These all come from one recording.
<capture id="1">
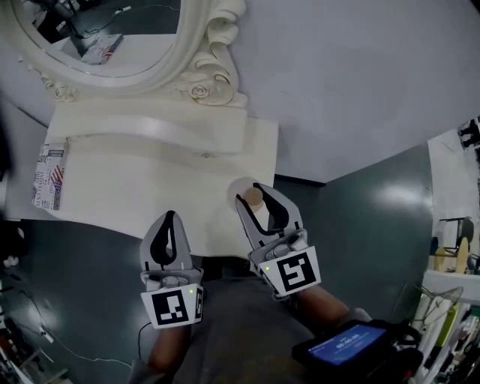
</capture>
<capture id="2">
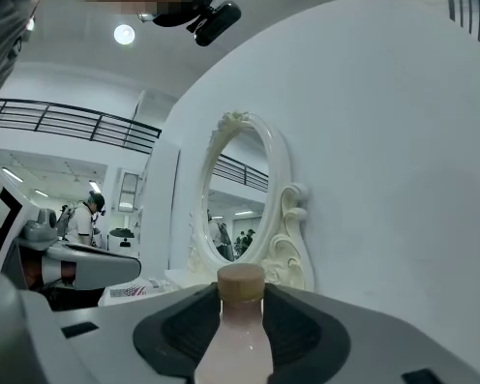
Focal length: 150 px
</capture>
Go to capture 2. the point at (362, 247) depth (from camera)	234 mm
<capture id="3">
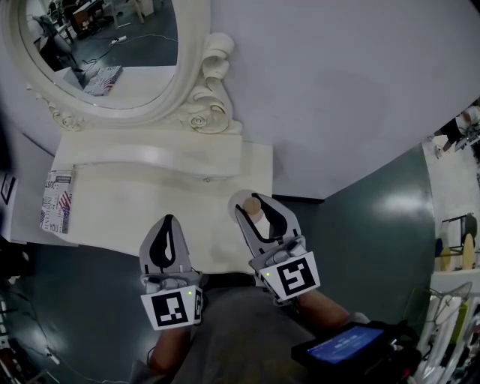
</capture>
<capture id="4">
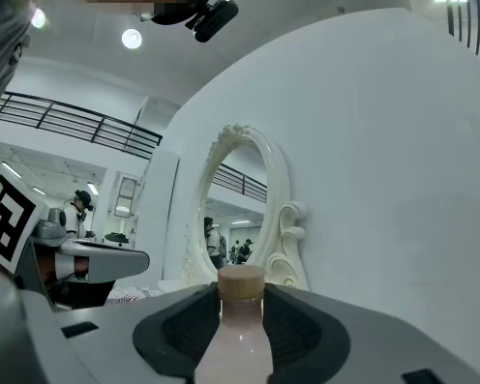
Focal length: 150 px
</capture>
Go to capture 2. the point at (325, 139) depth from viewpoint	355 mm
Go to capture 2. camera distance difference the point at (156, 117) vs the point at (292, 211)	3766 mm
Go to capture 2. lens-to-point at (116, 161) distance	2801 mm
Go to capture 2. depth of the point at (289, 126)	456 mm
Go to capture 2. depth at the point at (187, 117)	1590 mm
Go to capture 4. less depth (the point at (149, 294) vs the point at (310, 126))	the point at (310, 126)
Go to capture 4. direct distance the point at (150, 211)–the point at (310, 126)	1234 mm
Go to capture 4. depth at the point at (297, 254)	317 mm
